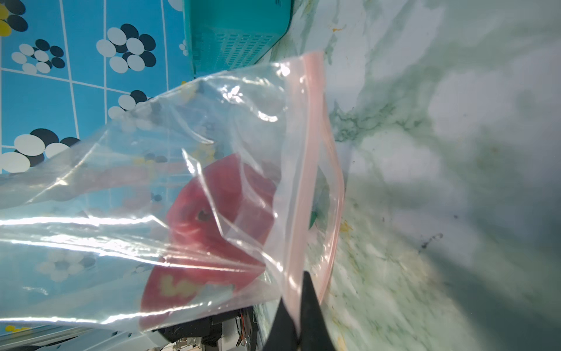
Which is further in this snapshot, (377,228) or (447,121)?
(377,228)

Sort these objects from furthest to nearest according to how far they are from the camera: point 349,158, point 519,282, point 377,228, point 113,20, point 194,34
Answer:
point 113,20 > point 194,34 > point 349,158 > point 377,228 > point 519,282

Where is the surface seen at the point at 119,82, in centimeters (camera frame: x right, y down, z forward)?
(-43.0, -20.7, 48.7)

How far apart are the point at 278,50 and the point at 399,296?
259mm

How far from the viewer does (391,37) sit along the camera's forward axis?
10.9 cm

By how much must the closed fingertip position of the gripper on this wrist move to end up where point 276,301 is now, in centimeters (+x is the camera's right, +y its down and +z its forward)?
(-2.1, 10.7, 15.9)

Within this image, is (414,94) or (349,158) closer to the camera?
(414,94)

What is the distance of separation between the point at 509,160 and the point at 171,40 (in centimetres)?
66.6

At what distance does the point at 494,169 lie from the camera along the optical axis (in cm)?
7.1

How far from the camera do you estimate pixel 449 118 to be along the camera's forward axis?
0.276 ft

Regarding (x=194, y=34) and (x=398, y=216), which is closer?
(x=398, y=216)

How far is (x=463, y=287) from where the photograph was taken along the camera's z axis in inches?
3.11

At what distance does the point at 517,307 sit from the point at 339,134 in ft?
0.366

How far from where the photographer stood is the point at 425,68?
0.304ft

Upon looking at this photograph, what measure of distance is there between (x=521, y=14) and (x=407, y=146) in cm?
5.4

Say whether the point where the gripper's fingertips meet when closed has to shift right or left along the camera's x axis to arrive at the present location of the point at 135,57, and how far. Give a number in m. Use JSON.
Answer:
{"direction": "left", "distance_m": 0.392}

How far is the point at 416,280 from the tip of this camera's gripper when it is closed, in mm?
60

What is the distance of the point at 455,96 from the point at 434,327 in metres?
0.095

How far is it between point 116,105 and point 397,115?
0.648 metres

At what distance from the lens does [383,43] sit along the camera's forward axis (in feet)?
0.372

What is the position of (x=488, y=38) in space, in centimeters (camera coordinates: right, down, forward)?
(7.3, -4.7, 7.3)

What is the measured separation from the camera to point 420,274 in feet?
0.309

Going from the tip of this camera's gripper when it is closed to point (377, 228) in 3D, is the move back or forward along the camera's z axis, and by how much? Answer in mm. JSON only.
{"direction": "forward", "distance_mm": 20}

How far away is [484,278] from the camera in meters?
0.073

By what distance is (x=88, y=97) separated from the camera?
0.471 metres

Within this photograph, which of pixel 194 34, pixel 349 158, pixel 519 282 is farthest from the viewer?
pixel 194 34

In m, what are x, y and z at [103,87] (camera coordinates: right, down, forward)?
(-0.460, -0.191, 0.477)
